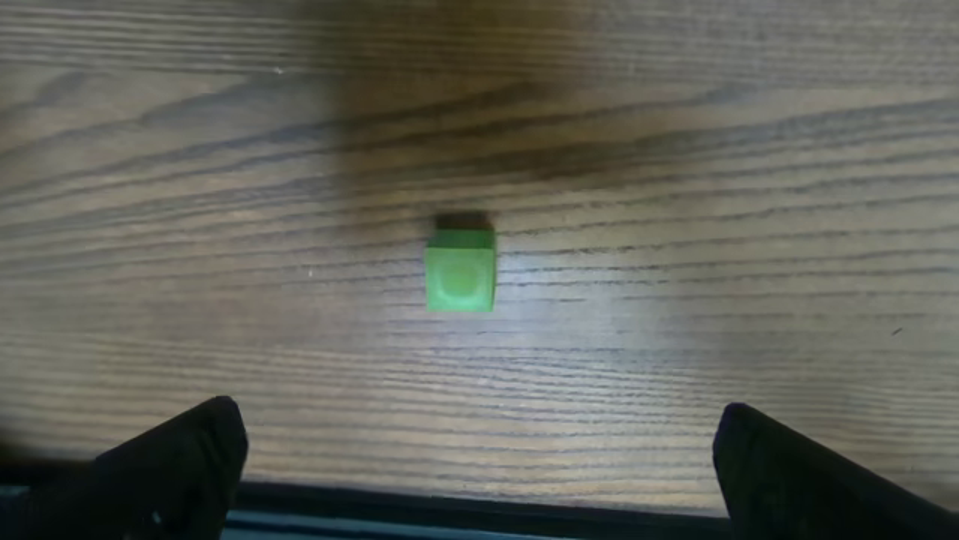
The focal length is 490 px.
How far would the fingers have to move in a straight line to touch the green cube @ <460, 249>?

about 3.6 inches

